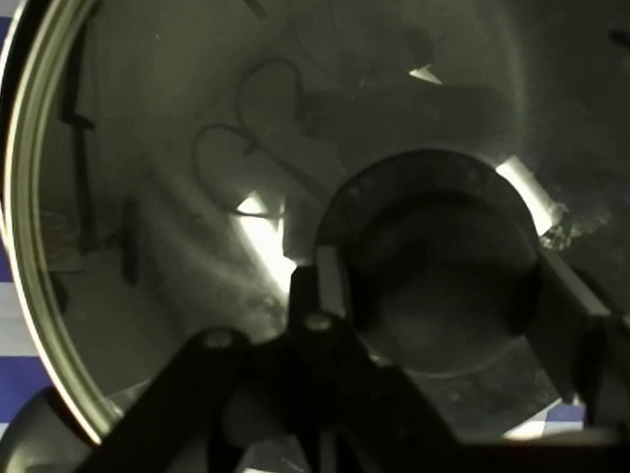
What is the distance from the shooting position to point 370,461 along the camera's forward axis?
88 mm

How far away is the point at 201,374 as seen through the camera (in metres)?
0.11

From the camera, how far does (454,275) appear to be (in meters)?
0.15

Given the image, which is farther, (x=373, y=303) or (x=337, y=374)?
(x=373, y=303)

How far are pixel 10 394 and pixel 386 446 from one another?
1.053ft

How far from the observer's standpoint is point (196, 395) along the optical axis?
10.4 centimetres

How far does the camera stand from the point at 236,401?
0.11 m

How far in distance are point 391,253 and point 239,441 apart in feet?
0.19

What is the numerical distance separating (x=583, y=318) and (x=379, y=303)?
0.150ft

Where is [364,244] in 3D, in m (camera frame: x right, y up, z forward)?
(0.012, -0.002, 0.156)

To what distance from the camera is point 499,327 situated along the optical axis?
15.7 centimetres

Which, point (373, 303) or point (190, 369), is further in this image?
point (373, 303)

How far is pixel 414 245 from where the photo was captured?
15.3 centimetres

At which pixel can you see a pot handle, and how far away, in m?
(37, 453), 0.245 m

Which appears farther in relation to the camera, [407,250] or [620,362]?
[407,250]

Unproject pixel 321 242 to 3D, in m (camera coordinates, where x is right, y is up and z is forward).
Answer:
(0.002, -0.002, 0.168)

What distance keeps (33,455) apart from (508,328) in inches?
7.32

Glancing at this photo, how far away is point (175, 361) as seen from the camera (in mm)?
113
